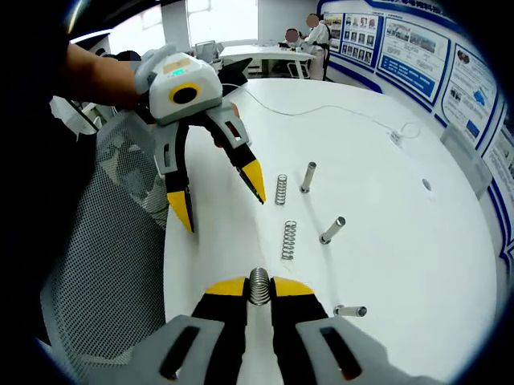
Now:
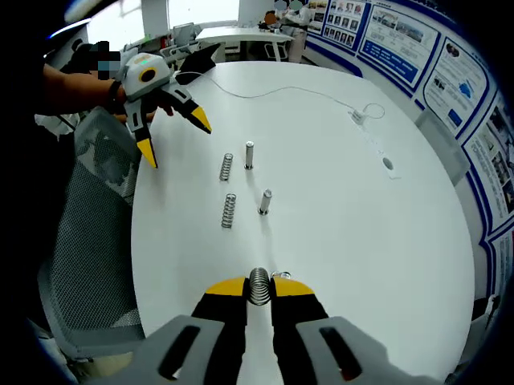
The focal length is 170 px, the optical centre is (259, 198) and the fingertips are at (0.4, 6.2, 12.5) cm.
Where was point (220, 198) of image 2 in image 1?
[277, 225]
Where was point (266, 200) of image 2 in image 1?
[334, 229]
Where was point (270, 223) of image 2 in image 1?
[332, 253]
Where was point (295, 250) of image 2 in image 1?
[357, 281]
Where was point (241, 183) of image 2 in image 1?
[298, 208]
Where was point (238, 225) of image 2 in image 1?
[299, 256]
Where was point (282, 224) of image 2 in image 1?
[345, 253]
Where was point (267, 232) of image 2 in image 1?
[330, 263]
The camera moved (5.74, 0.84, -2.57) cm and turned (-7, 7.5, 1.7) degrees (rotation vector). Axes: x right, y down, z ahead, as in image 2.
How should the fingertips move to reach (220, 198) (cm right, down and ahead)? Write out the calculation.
In image 1: (277, 225)
Lens distortion: small
With the camera's turn undone = (277, 225) rotated by (7, -7.5, -1.7) degrees = (255, 204)
Disparity in x = 255 - 220 = 35 px
Pixels from centre = 255 - 259 = -4 px
Depth = (focal length * move right - pixels from centre * move ahead) / disparity = (170 * 5.74 - (-4) * (-2.57)) / 35 = (975.8 - 10.28) / 35 = 965.52 / 35 = 27.6 cm
Right of the camera: about -6.5 cm
Down from the camera: about -0.1 cm
Offset = (right, down, depth) - fingertips = (-6.5, -0.1, 27.6) - (0.4, 6.2, 12.5) = (-6.9, -6.3, 15.1) cm
Would closing now pinch that exact spot? no
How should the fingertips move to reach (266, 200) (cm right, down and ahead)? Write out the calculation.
In image 1: (334, 229)
Lens distortion: too large to triangulate
Depth by eye: about 22.3 cm
Right of the camera = (x - centre x) * depth / focal length = (266 - 259) * 22.3 / 170 = 0.9 cm
Down from the camera = (y - centre y) * depth / focal length = (200 - 198) * 22.3 / 170 = 0.3 cm
Offset = (right, down, depth) - fingertips = (0.9, 0.3, 22.3) - (0.4, 6.2, 12.5) = (0.5, -5.9, 9.8) cm
Would closing now pinch that exact spot? no
